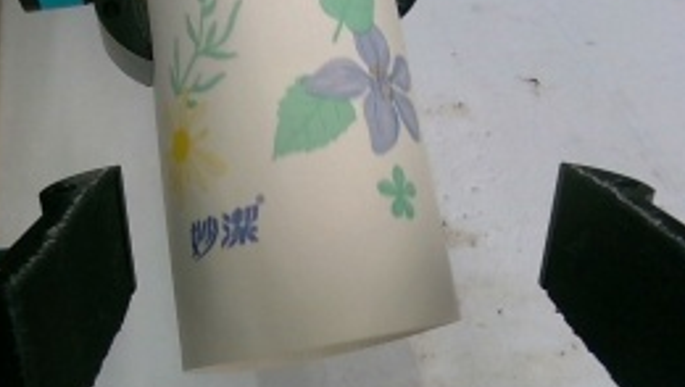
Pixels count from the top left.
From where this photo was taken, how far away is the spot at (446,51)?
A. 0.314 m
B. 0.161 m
A
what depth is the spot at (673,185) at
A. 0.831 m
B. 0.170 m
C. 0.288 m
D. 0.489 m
C
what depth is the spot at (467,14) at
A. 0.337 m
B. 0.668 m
A
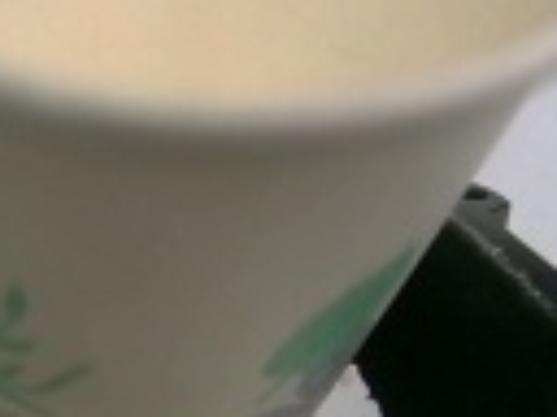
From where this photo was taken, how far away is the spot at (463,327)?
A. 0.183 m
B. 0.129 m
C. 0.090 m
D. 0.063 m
C
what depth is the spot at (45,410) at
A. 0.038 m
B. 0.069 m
B
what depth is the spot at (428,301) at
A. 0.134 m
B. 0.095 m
B
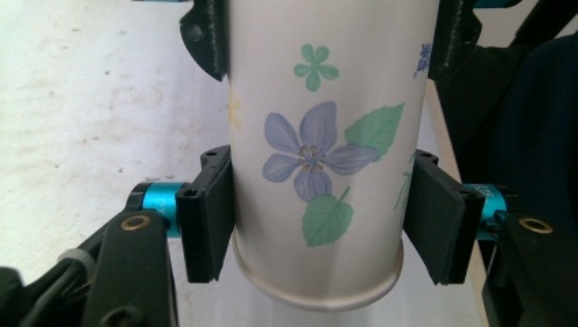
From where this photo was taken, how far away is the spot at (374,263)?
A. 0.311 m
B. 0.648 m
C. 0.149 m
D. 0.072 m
D
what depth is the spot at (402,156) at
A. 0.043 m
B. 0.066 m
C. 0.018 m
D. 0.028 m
B
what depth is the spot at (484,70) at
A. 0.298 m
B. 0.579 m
A
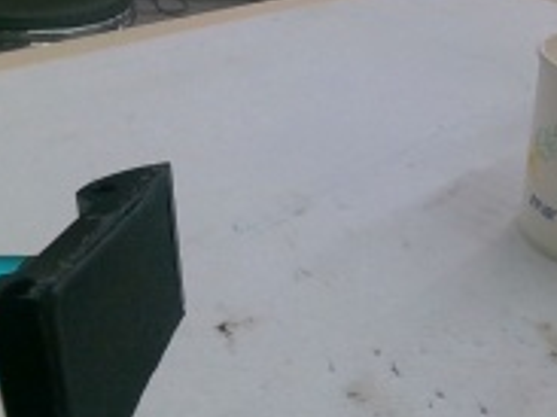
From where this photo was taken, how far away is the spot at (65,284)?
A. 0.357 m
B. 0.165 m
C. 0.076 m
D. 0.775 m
C
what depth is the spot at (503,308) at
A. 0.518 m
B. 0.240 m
B
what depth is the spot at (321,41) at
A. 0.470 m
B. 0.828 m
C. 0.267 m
A
